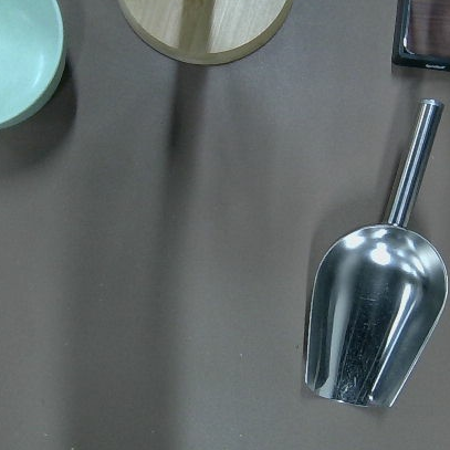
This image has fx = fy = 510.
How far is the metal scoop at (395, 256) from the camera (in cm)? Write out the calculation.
Real span ≈ 7.9 cm
Edges: (350, 234), (447, 282)
Span in pixels = √((447 - 350)² + (282 - 234)²) = 108 px
Distance from the camera = focal length × real span / span in pixels = 510 × 7.9 / 108 = 37.3 cm
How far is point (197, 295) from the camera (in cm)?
41.2
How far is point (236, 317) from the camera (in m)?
0.41
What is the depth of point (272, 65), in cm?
42.1
